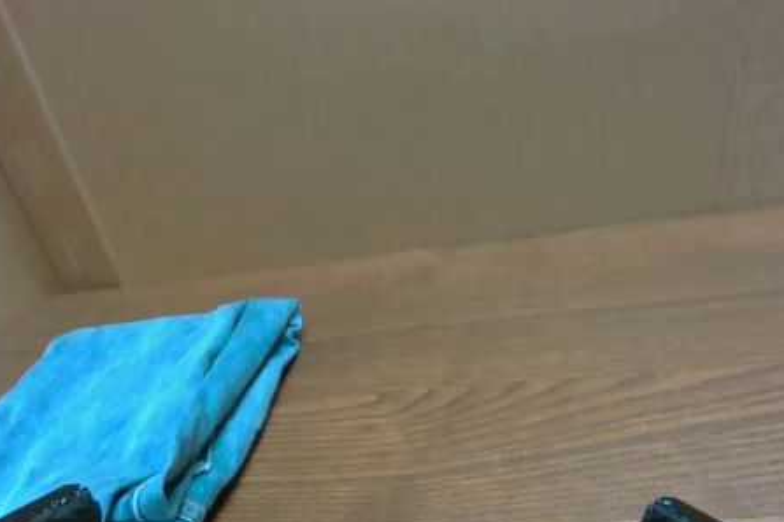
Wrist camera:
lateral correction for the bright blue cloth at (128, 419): Left.
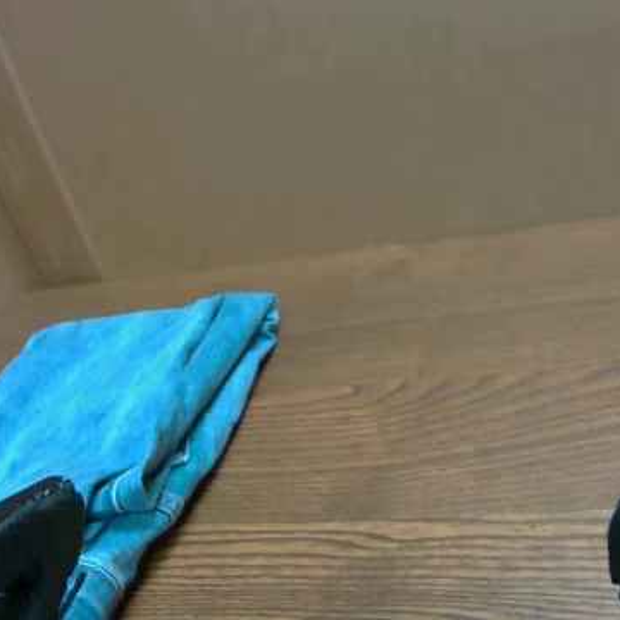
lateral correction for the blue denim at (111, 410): Left.
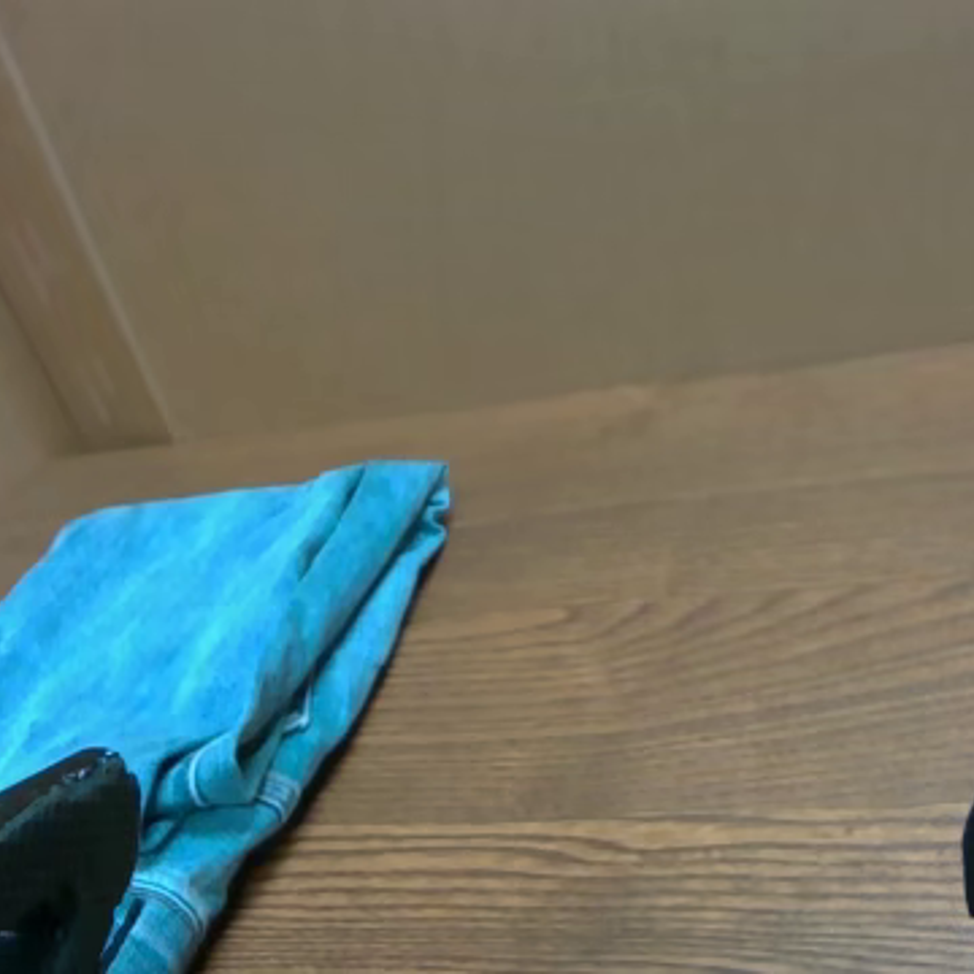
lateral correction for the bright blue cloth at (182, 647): Left.
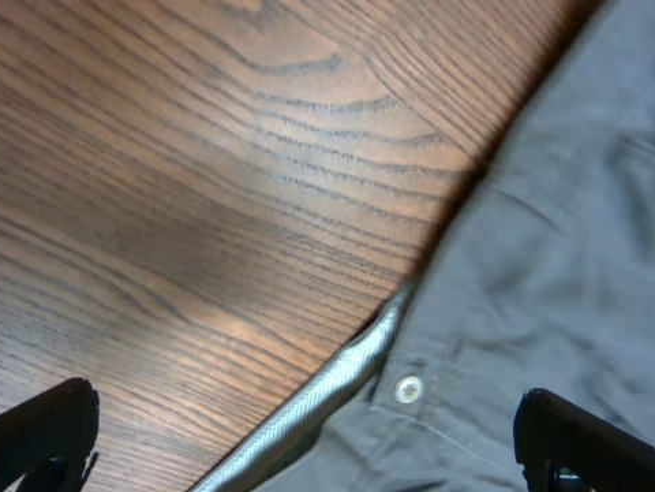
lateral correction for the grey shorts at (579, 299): Right.
